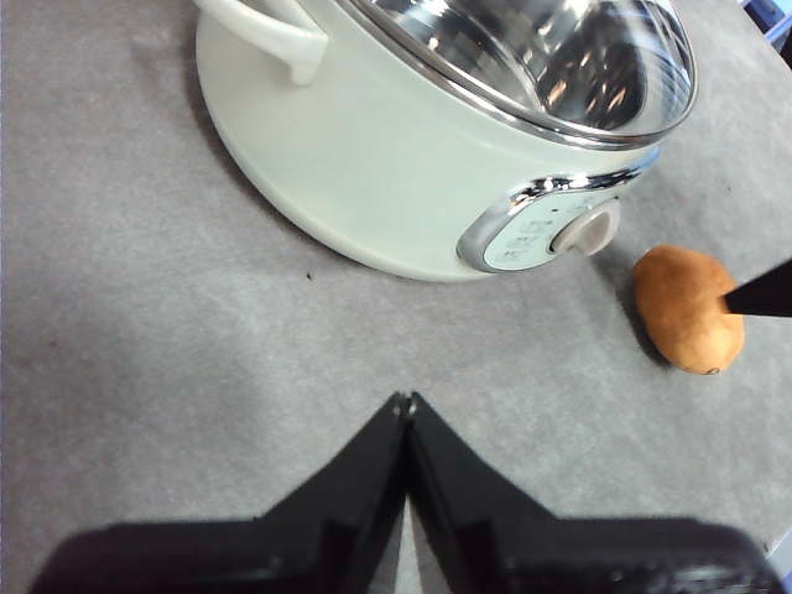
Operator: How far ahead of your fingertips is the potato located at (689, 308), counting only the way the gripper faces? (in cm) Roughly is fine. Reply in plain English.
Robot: The approach depth from the fingertips to the potato located at (689, 308) is about 23 centimeters.
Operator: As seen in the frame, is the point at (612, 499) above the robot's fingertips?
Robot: No.
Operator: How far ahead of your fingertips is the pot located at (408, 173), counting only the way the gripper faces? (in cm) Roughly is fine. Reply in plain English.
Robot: The approach depth from the fingertips to the pot located at (408, 173) is about 12 centimeters.
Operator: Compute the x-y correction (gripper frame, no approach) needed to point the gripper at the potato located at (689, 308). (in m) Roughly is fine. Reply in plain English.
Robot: In the gripper's own frame, pointing the fingers straight at the potato located at (689, 308) calls for a shift of 0.19 meters right and 0.07 meters down.
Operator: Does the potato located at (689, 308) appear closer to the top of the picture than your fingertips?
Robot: Yes.
